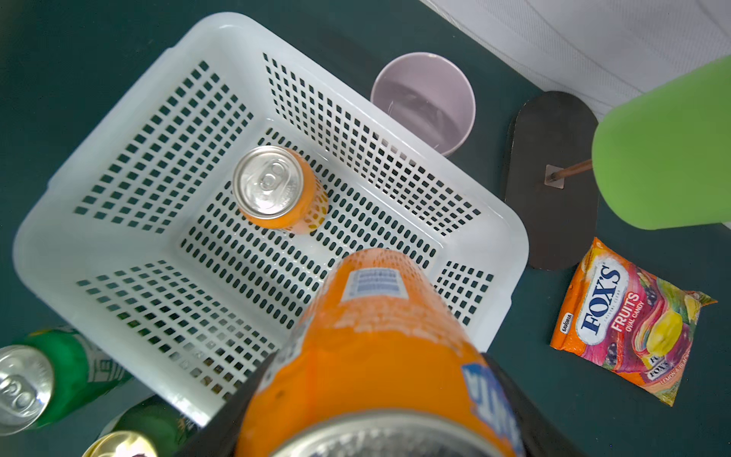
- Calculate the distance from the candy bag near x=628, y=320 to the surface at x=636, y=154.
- 9.7 in.
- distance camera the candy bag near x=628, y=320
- 11.7 in.
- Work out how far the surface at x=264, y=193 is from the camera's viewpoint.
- 7.8 in.
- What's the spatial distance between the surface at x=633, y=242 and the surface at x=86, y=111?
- 28.6 in.
